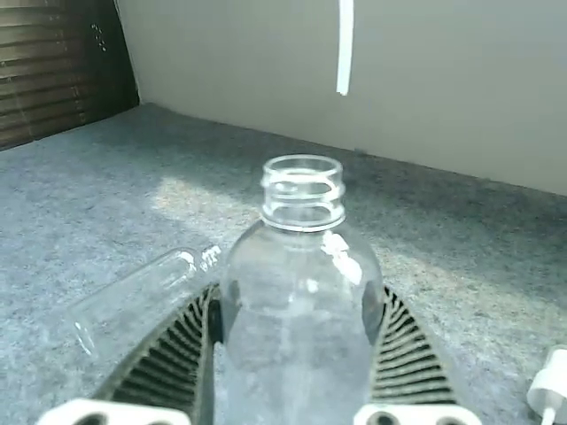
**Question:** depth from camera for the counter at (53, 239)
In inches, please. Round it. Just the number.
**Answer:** 15

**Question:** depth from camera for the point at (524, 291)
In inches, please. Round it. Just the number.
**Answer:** 11

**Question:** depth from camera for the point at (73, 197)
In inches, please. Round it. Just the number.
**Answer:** 18

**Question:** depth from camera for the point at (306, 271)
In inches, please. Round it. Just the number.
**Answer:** 4

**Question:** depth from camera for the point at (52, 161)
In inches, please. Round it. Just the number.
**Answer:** 21

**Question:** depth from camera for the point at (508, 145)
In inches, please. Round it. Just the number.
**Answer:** 16

